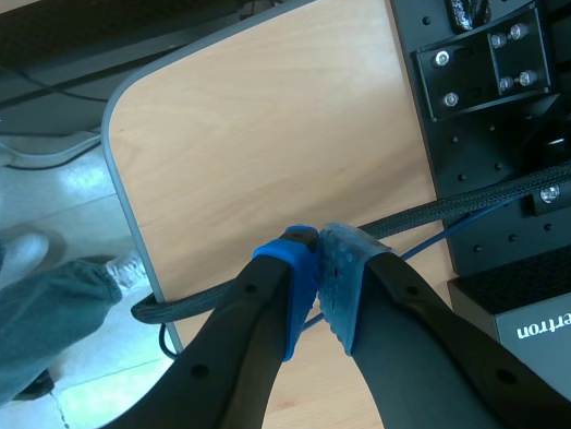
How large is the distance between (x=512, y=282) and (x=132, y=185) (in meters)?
0.296

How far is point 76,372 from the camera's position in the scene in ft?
3.684

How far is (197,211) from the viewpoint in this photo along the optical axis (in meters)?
0.337

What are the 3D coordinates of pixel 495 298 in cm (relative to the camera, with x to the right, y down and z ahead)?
(14.6, 5.8, 29.6)

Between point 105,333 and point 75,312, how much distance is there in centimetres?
28.2

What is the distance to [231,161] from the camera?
1.089 feet

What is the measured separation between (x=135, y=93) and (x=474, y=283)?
0.296 metres

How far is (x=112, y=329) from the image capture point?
1.108m

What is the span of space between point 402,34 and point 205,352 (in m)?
0.306

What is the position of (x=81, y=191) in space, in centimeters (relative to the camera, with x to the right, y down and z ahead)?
(-51.4, -5.7, 106.8)

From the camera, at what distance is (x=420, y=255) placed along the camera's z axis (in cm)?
34.6

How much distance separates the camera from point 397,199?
34.0cm

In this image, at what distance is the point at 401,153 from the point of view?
0.336m

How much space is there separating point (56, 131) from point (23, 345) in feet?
1.420

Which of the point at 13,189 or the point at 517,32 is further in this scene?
the point at 13,189

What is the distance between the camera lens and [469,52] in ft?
0.997

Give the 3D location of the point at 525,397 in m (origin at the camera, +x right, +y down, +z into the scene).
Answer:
(0.037, 0.028, 0.065)

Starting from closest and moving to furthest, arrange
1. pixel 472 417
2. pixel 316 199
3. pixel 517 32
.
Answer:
1. pixel 472 417
2. pixel 517 32
3. pixel 316 199

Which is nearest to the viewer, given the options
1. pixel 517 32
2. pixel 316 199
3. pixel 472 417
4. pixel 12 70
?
pixel 472 417

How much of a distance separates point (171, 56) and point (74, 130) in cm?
73.2

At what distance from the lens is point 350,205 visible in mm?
340

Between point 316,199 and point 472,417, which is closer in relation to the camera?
point 472,417

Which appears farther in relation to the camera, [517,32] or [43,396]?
[43,396]
